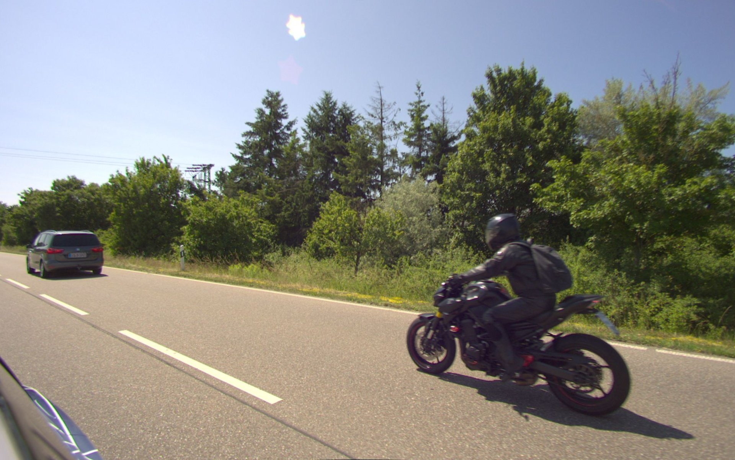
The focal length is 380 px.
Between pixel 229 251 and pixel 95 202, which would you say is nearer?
pixel 229 251

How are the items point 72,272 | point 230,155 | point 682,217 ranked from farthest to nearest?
point 230,155 > point 72,272 > point 682,217

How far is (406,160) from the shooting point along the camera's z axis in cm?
2429

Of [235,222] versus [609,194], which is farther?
[235,222]

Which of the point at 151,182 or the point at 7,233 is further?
the point at 7,233

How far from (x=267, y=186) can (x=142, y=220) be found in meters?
12.0

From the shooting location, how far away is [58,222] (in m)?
37.6

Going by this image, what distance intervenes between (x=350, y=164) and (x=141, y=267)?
12.6 metres

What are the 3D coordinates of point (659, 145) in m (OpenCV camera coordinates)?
(7.17, -1.95, 9.20)

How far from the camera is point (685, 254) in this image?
11.5 meters

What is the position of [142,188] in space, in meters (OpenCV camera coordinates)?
(-15.29, -2.71, 26.63)

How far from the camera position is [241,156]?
1361 inches

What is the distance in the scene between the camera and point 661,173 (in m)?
7.56

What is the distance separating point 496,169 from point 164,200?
82.8 feet

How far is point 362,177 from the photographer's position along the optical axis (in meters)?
27.3

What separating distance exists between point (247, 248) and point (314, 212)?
25.5 feet

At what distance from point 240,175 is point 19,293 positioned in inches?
942

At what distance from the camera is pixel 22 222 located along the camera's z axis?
4502cm

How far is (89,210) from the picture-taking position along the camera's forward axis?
38418 mm

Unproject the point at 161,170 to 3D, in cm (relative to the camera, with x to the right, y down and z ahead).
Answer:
(-1517, -426, 2896)

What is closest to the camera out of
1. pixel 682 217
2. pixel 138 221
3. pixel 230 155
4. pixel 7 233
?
pixel 682 217

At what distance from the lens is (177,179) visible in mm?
28673

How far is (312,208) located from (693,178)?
2329 cm
